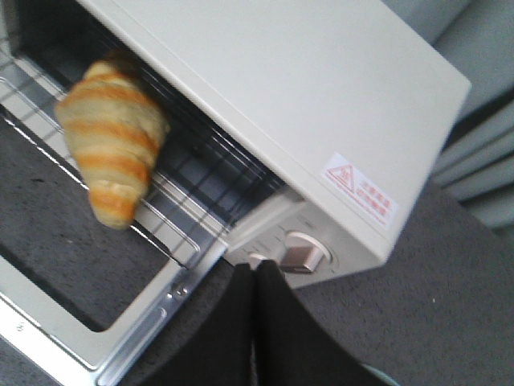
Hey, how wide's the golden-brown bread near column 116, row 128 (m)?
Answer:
0.079 meters
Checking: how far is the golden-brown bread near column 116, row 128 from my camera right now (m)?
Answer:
0.292 meters
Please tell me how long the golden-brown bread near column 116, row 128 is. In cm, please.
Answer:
11.1 centimeters
